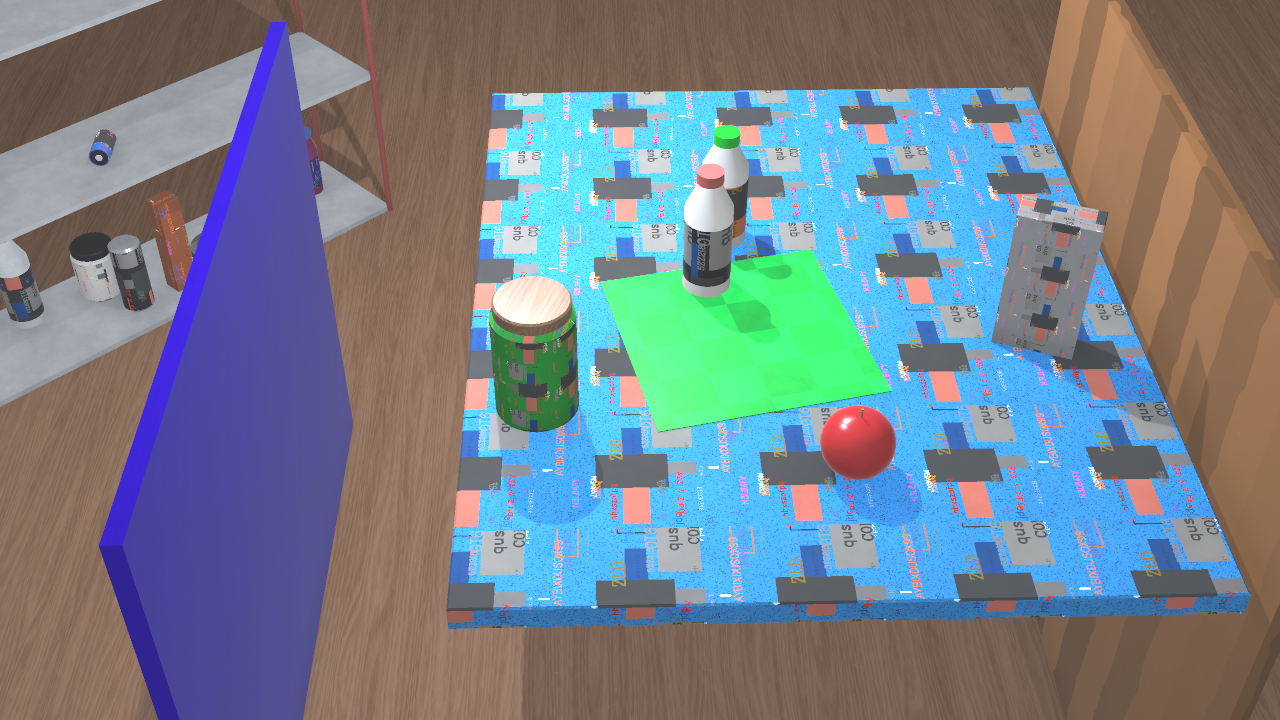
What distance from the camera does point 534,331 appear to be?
56.62 inches

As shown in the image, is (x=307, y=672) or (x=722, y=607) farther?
(x=307, y=672)

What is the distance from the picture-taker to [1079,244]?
1524 mm

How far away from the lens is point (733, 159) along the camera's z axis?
66.77 inches

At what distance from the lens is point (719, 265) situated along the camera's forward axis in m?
1.669

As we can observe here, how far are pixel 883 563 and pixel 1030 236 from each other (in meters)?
0.388

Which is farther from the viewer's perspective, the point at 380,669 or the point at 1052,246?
the point at 380,669

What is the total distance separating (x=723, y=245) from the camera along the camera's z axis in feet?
5.426

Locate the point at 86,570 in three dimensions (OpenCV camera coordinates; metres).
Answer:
(-0.812, 0.309, 2.200)

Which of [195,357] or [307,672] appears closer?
[195,357]

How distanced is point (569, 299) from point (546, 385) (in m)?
0.089

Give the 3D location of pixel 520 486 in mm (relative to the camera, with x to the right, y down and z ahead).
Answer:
(-117, 124, 1470)

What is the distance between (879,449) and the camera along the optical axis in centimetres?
143.7

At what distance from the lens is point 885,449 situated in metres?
1.440

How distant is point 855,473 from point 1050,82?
2.746 ft

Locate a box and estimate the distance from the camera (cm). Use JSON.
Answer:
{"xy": [1048, 276], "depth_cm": 156.1}

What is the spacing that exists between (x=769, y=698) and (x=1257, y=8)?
2.352 meters

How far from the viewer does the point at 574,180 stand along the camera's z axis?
6.149 ft
